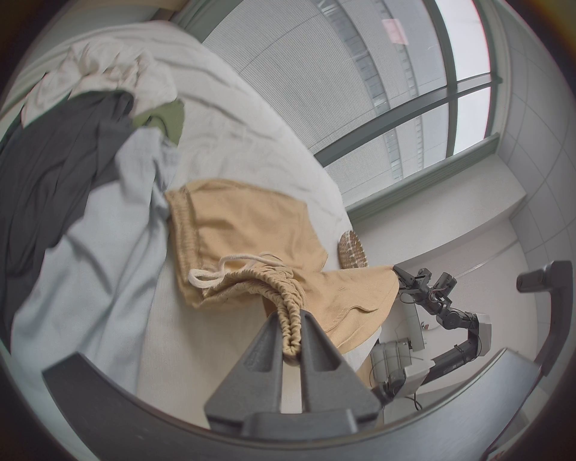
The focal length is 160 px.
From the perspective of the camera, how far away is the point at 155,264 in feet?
0.455

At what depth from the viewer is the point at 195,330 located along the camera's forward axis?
0.506 ft

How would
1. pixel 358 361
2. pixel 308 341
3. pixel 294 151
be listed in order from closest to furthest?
pixel 308 341 → pixel 358 361 → pixel 294 151

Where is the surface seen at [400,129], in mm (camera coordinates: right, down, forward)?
(1053, -942, 1079)

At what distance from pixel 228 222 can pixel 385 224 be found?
217.7 cm

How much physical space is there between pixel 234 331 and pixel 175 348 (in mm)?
87

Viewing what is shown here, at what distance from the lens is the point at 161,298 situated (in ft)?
0.461

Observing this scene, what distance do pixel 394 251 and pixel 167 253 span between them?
220.8cm

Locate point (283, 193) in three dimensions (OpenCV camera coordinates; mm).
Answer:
(-13, -114, 473)

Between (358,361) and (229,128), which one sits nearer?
(229,128)

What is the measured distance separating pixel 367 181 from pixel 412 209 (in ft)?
2.566

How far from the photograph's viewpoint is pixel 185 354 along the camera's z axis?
5.12 inches

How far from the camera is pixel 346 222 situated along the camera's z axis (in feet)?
3.864

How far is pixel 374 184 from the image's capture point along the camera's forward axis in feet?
5.462

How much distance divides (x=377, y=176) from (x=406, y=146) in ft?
1.530

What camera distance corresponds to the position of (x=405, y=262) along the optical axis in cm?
166.9

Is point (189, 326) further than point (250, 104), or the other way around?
point (250, 104)

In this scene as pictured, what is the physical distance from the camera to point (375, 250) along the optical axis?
189.8 cm

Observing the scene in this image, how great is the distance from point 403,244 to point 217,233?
2.172m

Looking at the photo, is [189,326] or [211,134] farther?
[211,134]

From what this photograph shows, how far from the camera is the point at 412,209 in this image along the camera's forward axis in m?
1.689

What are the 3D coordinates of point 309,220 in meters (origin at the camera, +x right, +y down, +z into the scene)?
(0.082, -0.038, 0.566)

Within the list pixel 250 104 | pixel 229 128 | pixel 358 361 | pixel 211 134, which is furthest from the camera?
pixel 250 104
